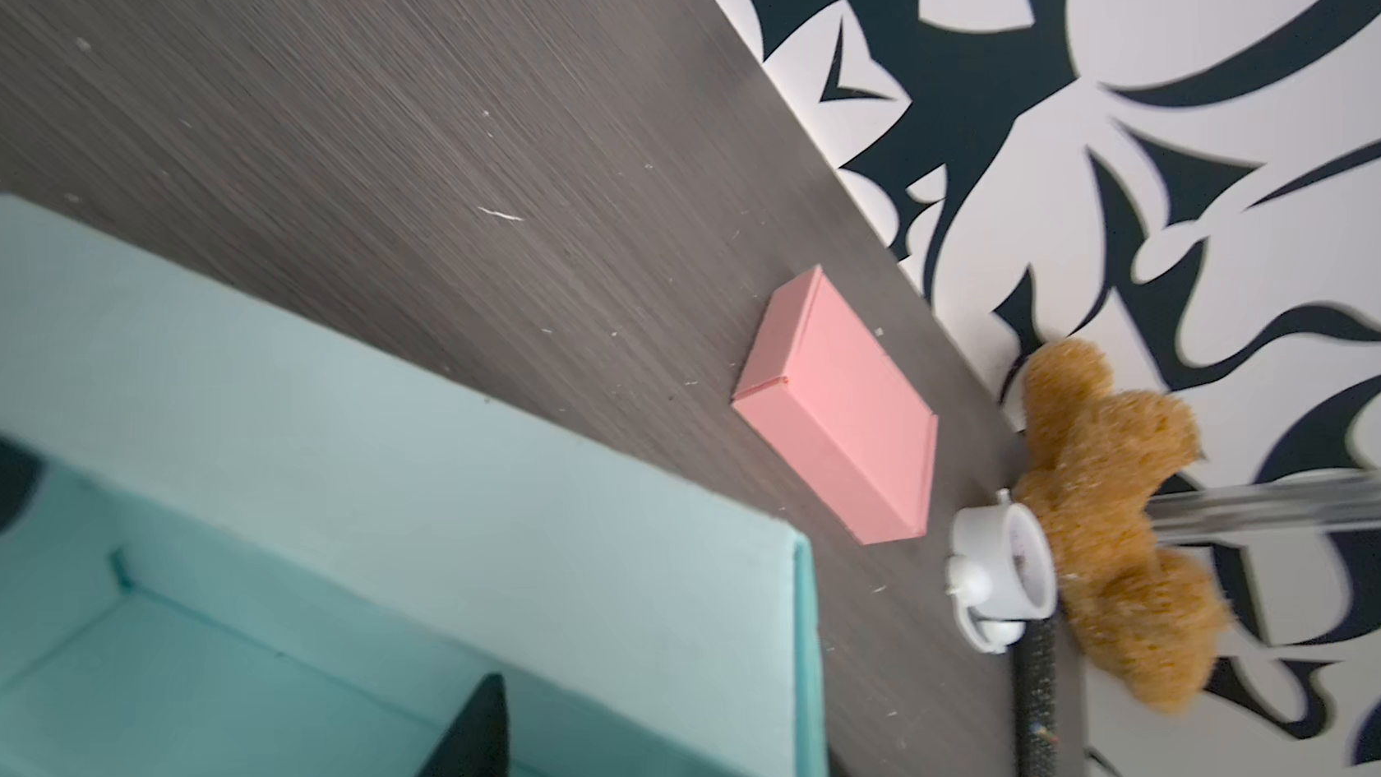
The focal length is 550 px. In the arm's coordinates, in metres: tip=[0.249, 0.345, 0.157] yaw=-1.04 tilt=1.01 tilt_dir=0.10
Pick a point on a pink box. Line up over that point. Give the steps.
Pink box: pixel (824, 394)
Where the gripper would land: (427, 666)
Gap right in the picture ≈ 0.199 m
Gap up in the picture ≈ 0.135 m
Picture right, in the arm's axes = (cos(yaw), sin(yaw)) = (cos(-1.04), sin(-1.04)) = (0.506, -0.862)
Picture up, in the arm's axes = (-sin(yaw), cos(yaw)) = (0.862, 0.506)
Move = gap right × picture right + gap up × picture up = 0.199 × (0.506, -0.862) + 0.135 × (0.862, 0.506) = (0.217, -0.103) m
New position = tip + move = (0.249, 0.345) + (0.217, -0.103) = (0.466, 0.242) m
Distance to move = √(0.217² + (-0.103)²) = 0.240 m
Lined up before moving (within 0.02 m)? 0.240 ≥ 0.02, so no
